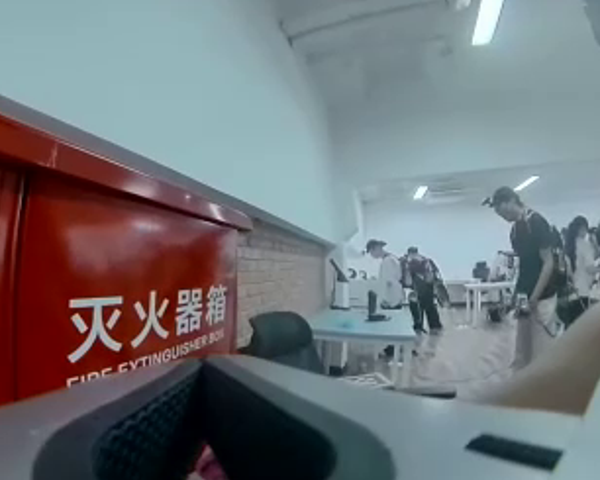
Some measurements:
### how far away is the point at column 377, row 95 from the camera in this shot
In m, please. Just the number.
3.06

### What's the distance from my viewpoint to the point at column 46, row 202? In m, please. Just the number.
0.13

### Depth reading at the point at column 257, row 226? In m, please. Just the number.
1.51

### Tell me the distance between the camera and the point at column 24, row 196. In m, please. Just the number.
0.11

